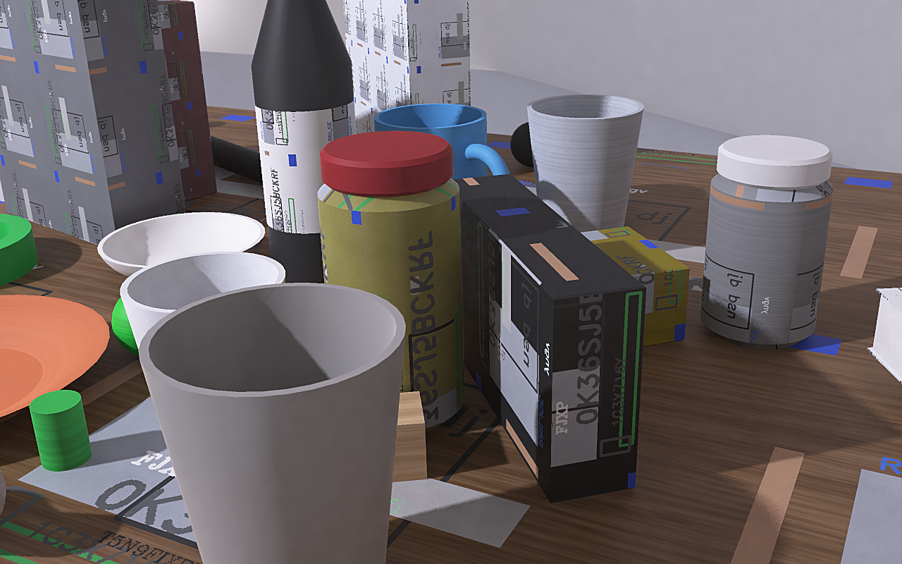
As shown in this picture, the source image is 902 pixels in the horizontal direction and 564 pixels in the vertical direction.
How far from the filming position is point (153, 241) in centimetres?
67.2

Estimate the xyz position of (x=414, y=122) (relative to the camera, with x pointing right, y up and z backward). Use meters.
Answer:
(-0.025, 0.110, -0.668)

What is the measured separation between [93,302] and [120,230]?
0.237 ft

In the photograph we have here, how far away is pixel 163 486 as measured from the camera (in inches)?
16.38

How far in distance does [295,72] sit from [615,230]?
0.681ft

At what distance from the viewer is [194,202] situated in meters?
0.791

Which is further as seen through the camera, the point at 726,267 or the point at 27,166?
the point at 27,166

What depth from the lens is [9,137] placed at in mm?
734

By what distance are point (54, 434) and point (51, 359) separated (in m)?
0.107

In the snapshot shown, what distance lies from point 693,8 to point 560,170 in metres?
3.659

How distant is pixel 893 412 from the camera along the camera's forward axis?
457mm

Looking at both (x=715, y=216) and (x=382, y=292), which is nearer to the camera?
(x=382, y=292)

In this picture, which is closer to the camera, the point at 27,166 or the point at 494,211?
the point at 494,211

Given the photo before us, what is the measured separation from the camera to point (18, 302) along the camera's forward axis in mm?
558

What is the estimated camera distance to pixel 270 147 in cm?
57.9

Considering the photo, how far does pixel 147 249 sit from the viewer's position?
2.184 feet

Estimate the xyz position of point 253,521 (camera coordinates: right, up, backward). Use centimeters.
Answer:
(-6.0, -7.3, -29.5)
